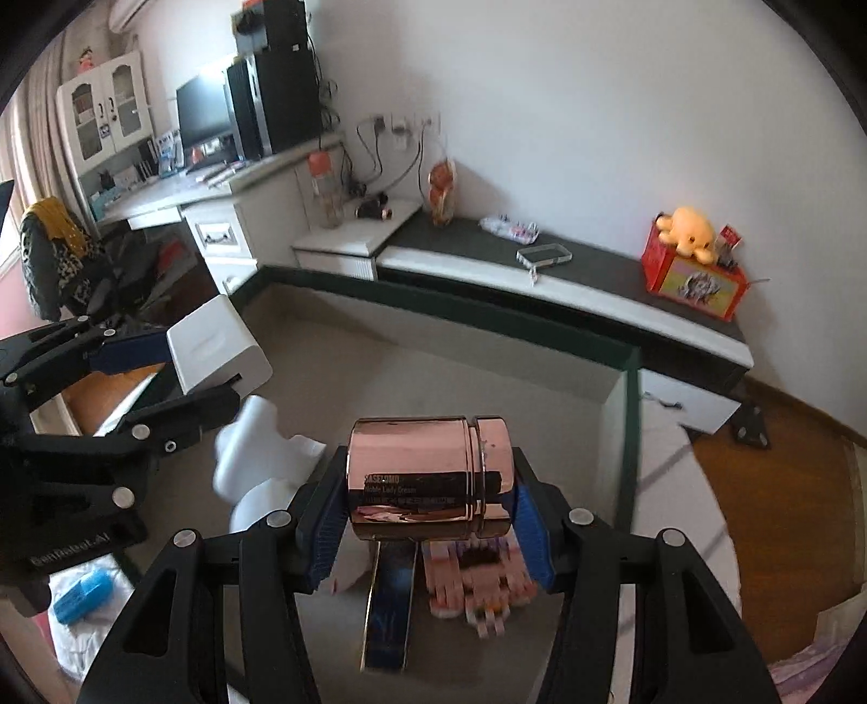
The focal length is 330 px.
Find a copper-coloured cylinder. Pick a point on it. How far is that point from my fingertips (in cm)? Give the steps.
Where the fingertips would meet: pixel (429, 462), depth ≈ 12.9 cm
Copper-coloured cylinder: pixel (420, 477), depth ≈ 9.5 cm
Forward = object depth − fingertip depth = 9.5 − 12.9 = -3.4 cm
Right of the fingertips ≈ -0.3 cm
Down from the fingertips ≈ -0.5 cm
Distance = √(forward² + right² + down²) = √((-3.4)² + (-0.3)² + (-0.5)²) = 3.4 cm
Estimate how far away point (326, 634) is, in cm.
12.0
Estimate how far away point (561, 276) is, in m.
0.832
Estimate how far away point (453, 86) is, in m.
0.740
